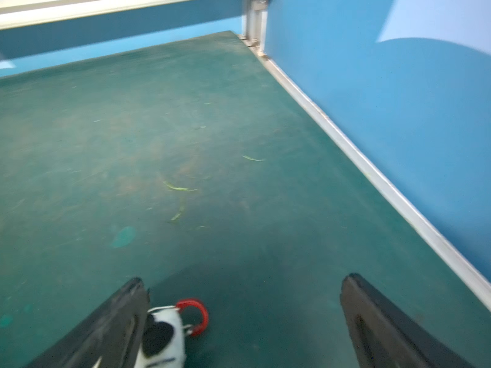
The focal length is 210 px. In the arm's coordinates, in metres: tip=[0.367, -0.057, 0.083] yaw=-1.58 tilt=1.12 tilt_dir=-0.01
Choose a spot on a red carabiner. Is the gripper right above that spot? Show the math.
Red carabiner: pixel (184, 303)
Where the gripper would land: (239, 310)
Error right in the image: about -0.041 m
Error up in the image: about 0.004 m
Image right, in the arm's axes = (cos(yaw), sin(yaw)) = (cos(-1.58), sin(-1.58)) = (-0.009, -1.000)
Image up, in the arm's axes = (-sin(yaw), cos(yaw)) = (1.000, -0.009)
Move = error right * image right + error up * image up = -0.041 * (-0.009, -1.000) + 0.004 * (1.000, -0.009) = (0.004, 0.041) m
Goal = tip + move = (0.367, -0.057) + (0.004, 0.041) = (0.371, -0.016) m
Distance to move = sqrt(0.004^2 + 0.041^2) = 0.041 m
Lined up (within 0.02 m)? 0.041 >= 0.02, so no
